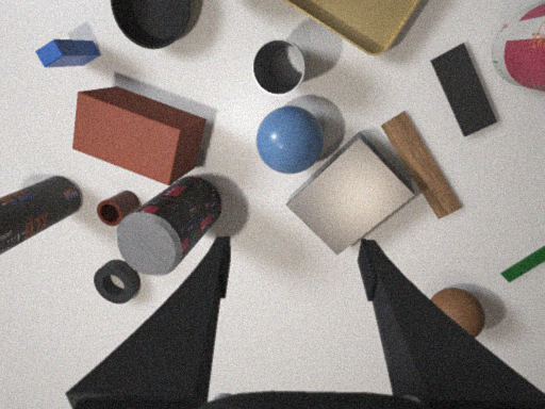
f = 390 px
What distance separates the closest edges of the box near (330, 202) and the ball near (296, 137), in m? 0.011 m
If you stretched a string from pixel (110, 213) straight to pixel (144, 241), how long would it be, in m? 0.138 m
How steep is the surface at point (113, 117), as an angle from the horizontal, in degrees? 0 degrees
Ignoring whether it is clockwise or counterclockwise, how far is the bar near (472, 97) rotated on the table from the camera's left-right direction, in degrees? 60 degrees
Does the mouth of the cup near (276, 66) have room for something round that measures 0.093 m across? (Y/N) N
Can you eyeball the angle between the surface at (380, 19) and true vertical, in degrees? 90 degrees
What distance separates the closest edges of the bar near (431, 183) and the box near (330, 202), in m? 0.005 m
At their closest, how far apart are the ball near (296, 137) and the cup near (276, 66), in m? 0.013 m
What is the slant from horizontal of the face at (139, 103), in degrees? 90 degrees
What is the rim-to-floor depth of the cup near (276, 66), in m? 0.058 m
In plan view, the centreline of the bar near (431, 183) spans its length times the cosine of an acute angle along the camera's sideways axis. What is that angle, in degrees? 54 degrees
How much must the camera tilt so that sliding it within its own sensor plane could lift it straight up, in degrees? 66 degrees
